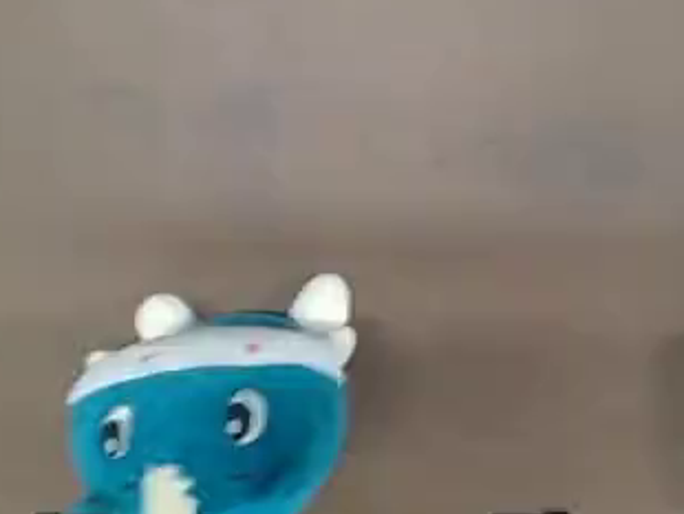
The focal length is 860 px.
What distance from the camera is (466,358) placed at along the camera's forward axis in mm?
562

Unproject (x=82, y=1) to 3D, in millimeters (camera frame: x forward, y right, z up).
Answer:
(521, -157, 155)

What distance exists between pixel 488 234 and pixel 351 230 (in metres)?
0.088

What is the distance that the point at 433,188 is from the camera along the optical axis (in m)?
0.543

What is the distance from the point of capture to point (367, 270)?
1.809ft

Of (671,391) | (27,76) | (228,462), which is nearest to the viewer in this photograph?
(228,462)

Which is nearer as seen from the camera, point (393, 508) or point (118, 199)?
point (118, 199)

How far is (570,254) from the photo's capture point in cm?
55.1

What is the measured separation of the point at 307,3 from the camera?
1.715 feet

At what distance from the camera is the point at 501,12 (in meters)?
0.525

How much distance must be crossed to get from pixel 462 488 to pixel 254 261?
0.687 ft

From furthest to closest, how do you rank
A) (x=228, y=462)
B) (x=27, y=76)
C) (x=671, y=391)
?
1. (x=671, y=391)
2. (x=27, y=76)
3. (x=228, y=462)

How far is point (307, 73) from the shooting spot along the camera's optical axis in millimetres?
530

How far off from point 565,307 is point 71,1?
0.365 meters

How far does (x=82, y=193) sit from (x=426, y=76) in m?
0.228

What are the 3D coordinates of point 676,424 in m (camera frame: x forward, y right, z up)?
(0.572, 0.227, -0.114)

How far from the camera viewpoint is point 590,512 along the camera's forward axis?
582mm

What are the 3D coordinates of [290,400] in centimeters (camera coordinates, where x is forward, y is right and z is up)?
(40.4, -2.4, -6.8)

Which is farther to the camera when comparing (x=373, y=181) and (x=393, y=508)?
(x=393, y=508)

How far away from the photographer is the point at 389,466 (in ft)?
1.886

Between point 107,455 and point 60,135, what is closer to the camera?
point 107,455

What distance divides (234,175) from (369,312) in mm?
123

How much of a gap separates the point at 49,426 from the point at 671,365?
0.416m
